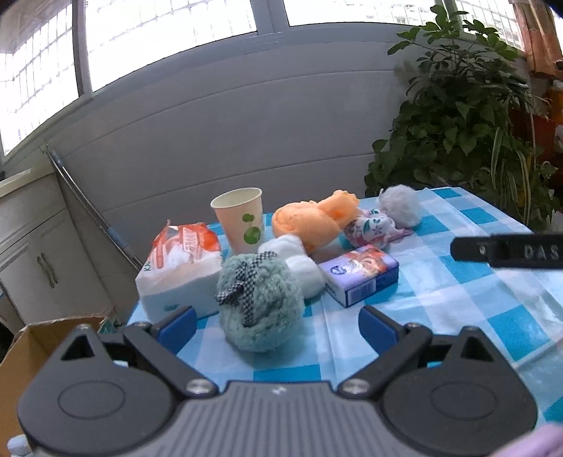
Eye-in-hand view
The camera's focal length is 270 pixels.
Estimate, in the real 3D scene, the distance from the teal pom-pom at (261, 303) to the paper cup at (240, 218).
About 6.8 inches apart.
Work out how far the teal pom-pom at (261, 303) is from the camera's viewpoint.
Maybe 7.0 inches.
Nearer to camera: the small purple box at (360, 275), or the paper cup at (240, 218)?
That would be the small purple box.
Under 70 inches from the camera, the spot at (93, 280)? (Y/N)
Y
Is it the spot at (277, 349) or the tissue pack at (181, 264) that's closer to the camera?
It's the spot at (277, 349).
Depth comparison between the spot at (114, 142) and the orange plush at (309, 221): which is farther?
the spot at (114, 142)
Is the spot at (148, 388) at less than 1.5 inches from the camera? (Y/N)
N
